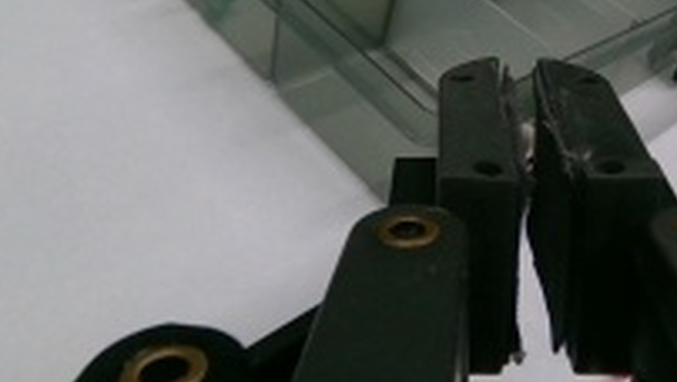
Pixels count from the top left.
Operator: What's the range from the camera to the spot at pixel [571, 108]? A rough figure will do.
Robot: 9 centimetres
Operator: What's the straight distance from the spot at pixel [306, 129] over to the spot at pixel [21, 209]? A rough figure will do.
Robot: 8 centimetres
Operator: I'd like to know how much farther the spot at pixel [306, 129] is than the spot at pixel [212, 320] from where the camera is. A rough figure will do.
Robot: 5 centimetres
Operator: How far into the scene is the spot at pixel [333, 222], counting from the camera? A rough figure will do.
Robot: 20 centimetres
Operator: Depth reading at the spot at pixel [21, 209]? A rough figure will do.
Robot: 19 centimetres
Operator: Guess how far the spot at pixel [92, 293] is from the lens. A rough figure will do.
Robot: 18 centimetres
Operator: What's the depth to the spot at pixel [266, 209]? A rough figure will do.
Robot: 20 centimetres
